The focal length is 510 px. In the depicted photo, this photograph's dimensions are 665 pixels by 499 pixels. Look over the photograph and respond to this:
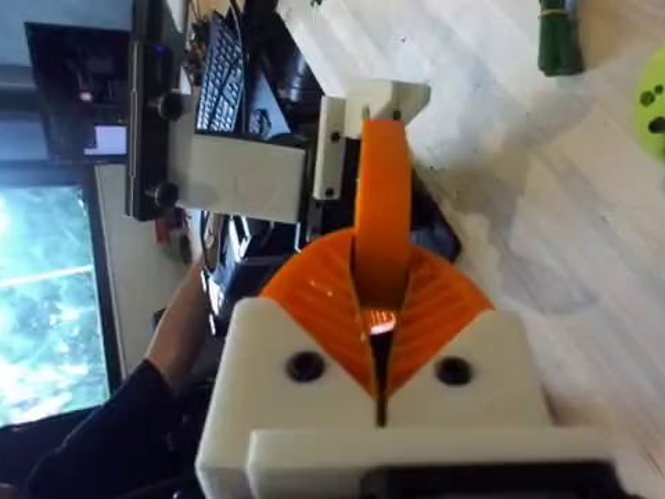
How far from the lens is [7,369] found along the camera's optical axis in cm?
240.4

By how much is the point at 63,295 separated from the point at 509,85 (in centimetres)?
265.7

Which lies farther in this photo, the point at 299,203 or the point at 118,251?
the point at 118,251

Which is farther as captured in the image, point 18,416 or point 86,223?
point 86,223

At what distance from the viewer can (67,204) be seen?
2847mm

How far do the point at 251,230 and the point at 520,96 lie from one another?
10.95 inches

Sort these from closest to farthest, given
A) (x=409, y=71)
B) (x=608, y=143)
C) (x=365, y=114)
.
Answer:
(x=365, y=114), (x=608, y=143), (x=409, y=71)

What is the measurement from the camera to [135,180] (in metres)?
0.372

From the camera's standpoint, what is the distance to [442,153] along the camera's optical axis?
1.757 ft

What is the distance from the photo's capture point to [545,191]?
41.8cm

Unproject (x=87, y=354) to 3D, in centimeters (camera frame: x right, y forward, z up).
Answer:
(-115.6, 250.0, -49.7)

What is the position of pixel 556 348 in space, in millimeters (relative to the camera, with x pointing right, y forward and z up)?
(191, 424, -85)

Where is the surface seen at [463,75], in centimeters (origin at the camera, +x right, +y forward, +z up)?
(13.0, 49.4, 17.3)

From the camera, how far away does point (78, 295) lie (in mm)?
2624

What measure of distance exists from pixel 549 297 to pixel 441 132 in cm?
21.2

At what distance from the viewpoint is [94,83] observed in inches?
76.58

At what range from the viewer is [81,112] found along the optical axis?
2006mm

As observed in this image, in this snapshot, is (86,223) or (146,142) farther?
(86,223)

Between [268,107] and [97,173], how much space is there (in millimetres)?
2131

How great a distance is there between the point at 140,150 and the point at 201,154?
4.1 centimetres

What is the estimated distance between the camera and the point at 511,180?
451 millimetres

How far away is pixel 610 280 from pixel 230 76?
901 mm

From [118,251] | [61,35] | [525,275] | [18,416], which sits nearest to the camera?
[525,275]
